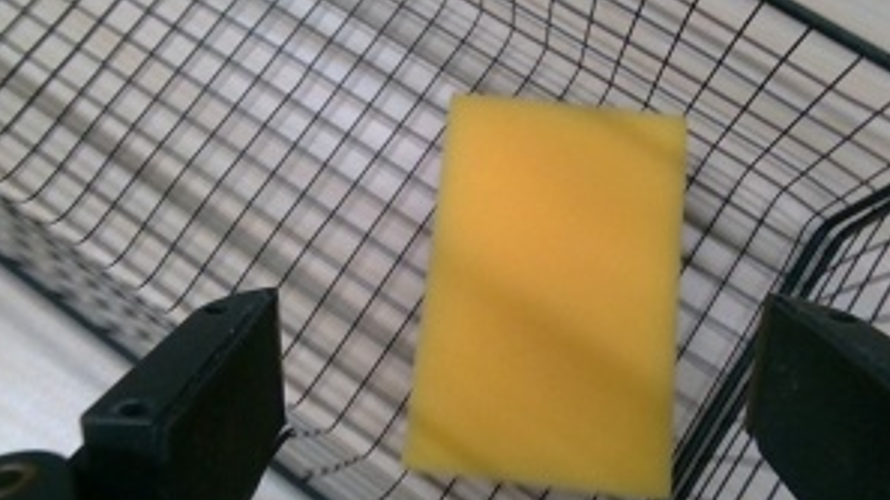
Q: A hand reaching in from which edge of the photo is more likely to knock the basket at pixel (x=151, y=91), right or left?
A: left
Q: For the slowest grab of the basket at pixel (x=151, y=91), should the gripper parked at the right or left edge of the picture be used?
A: right
